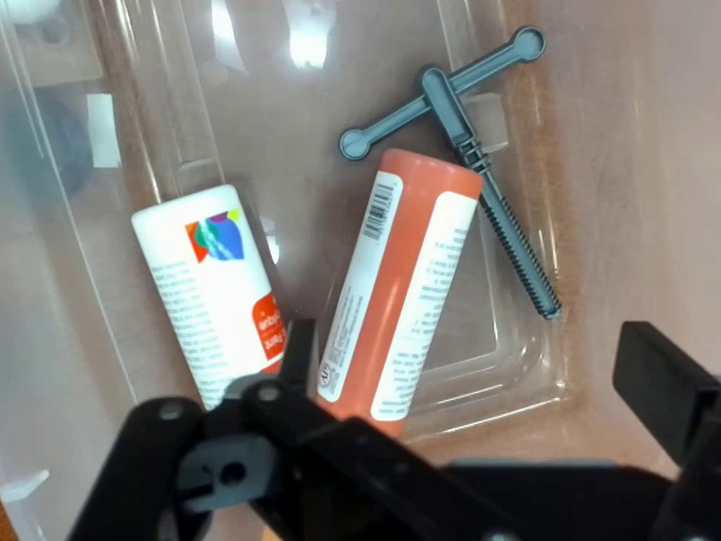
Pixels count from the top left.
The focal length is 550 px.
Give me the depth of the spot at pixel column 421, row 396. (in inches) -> 13.0 inches.
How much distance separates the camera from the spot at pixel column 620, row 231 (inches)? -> 11.5 inches.
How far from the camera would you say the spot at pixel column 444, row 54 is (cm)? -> 29.2 centimeters.
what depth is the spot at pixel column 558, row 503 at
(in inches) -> 3.4 inches.
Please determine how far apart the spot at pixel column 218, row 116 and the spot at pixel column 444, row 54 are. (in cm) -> 12.4 centimeters.
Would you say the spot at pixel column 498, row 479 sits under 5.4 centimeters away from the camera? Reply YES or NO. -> NO.
